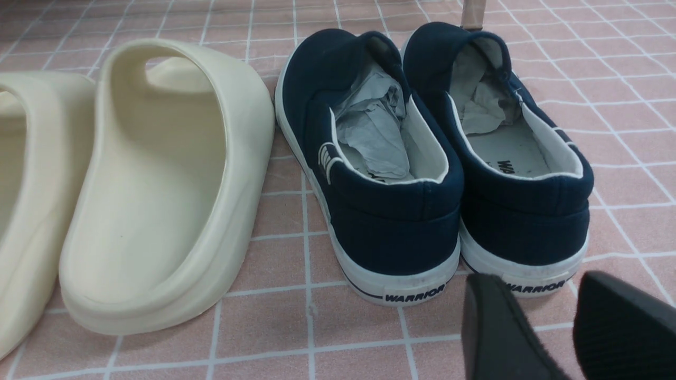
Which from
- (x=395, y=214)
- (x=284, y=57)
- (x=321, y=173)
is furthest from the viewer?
(x=284, y=57)

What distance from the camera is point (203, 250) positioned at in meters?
0.25

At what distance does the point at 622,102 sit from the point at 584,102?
30 mm

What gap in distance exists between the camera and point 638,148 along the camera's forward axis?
0.35 metres

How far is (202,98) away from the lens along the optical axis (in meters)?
0.38

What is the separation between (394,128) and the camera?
304mm

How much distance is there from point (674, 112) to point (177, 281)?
0.40 m

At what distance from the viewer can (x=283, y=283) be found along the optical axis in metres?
0.28

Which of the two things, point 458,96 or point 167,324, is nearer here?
point 167,324

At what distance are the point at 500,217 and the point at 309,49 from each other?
0.583 feet

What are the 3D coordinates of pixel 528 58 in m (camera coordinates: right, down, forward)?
(0.181, -0.129, 0.456)

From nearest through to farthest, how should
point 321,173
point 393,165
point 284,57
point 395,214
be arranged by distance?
point 395,214
point 321,173
point 393,165
point 284,57

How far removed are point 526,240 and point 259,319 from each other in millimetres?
143

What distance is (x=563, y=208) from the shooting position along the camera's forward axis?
21.7 centimetres

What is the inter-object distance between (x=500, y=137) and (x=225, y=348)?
0.20 metres

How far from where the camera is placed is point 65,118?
0.994 ft

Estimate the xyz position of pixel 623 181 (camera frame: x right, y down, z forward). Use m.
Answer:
(0.196, -0.009, 0.329)

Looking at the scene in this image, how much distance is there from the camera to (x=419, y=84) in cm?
30.3

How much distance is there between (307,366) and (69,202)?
17.5 centimetres

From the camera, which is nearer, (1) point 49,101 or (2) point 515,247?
(2) point 515,247

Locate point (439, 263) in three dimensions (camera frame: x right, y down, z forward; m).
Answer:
(0.050, 0.034, 0.237)

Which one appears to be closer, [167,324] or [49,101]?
[167,324]

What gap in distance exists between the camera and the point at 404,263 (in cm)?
23.3
